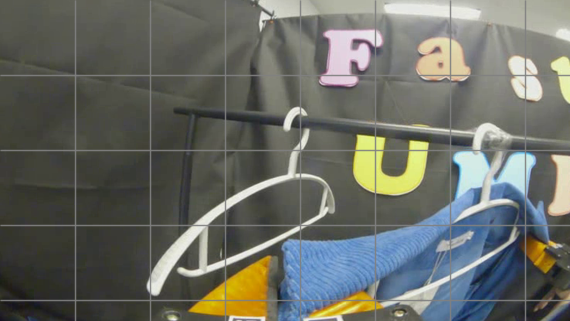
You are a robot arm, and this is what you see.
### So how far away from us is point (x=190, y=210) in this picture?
933 millimeters

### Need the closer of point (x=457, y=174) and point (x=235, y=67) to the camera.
point (x=457, y=174)

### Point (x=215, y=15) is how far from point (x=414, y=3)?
2488 millimeters

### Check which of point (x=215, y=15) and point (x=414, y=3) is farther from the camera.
point (x=414, y=3)

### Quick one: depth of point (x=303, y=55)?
1085 millimeters

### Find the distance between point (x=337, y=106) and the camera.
1023 millimeters

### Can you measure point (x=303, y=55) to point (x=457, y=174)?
915 millimeters

